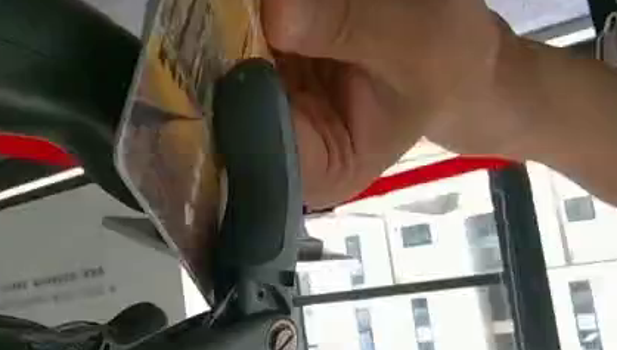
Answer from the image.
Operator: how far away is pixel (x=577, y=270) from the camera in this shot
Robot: 322.6 cm
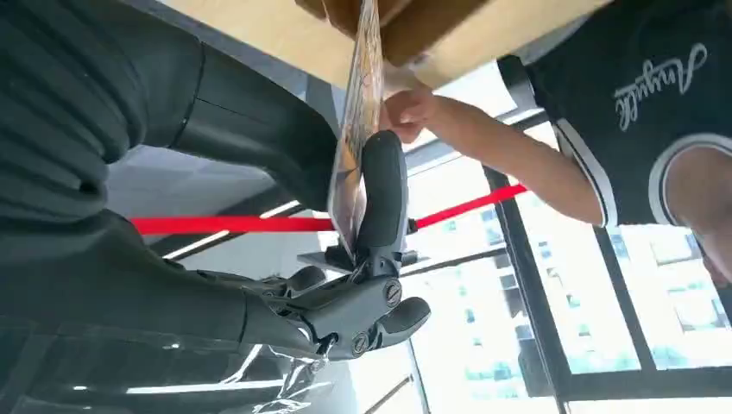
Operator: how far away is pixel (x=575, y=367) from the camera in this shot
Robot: 303.8 cm
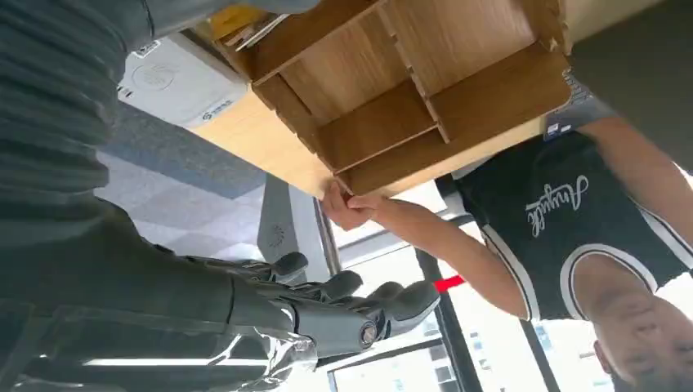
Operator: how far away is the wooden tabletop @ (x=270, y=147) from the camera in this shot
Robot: 46.4 cm
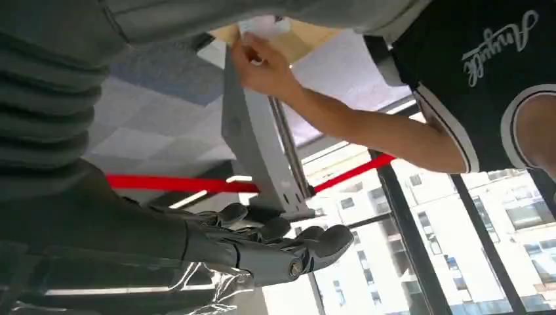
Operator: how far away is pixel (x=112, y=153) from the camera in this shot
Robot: 250.5 cm
